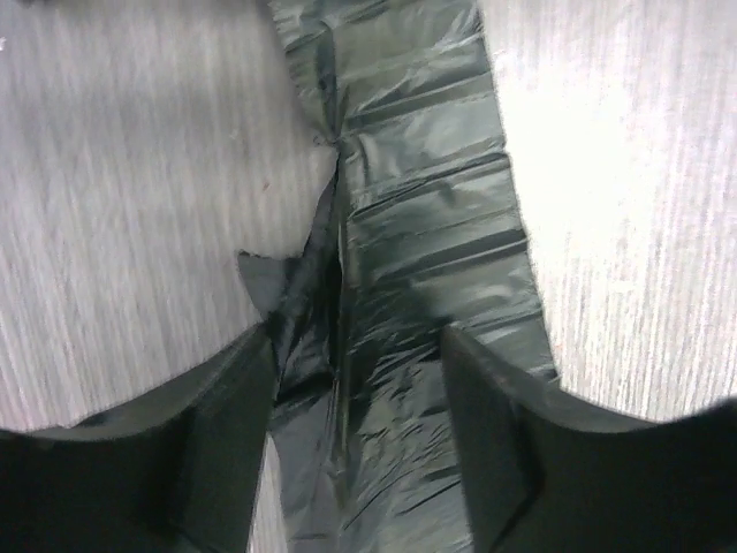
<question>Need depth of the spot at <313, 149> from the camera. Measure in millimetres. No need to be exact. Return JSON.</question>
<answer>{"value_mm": 137}</answer>
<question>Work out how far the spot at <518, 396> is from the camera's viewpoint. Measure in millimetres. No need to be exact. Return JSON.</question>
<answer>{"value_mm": 85}</answer>
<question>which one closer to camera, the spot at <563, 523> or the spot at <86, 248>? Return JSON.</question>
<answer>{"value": "spot at <563, 523>"}</answer>
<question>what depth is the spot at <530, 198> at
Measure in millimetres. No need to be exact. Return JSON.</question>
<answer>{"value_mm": 140}</answer>
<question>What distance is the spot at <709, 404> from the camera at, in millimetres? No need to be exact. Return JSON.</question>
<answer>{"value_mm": 159}</answer>
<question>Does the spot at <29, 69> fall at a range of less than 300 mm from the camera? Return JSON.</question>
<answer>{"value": true}</answer>
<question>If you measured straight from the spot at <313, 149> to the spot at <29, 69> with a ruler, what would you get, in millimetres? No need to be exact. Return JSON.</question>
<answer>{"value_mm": 86}</answer>
